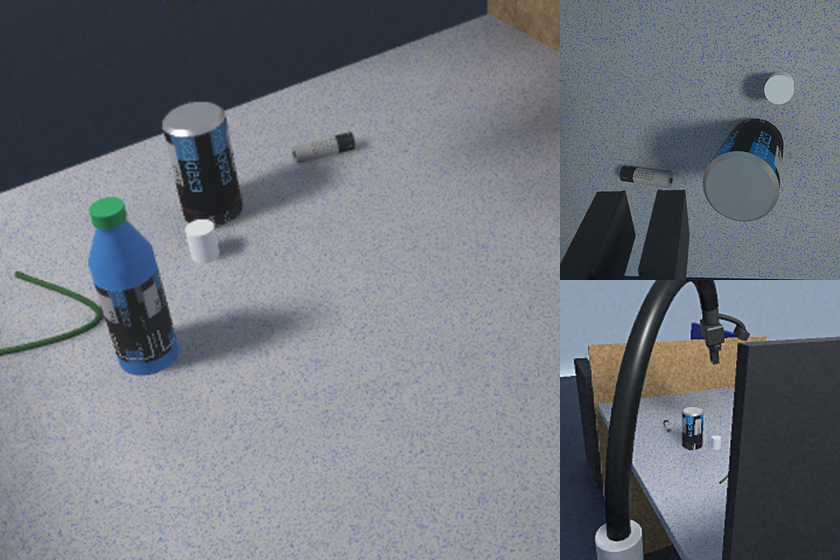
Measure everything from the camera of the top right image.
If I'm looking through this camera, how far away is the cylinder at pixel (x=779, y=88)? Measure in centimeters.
29.5 cm, roughly.
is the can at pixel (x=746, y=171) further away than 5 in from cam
yep
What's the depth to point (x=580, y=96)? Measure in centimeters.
It's roughly 40.9 cm from the lens.
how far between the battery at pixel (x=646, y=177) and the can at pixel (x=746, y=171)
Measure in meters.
roughly 0.190 m
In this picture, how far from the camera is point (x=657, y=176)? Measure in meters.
0.391 m or so.
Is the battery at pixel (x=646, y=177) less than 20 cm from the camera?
nope
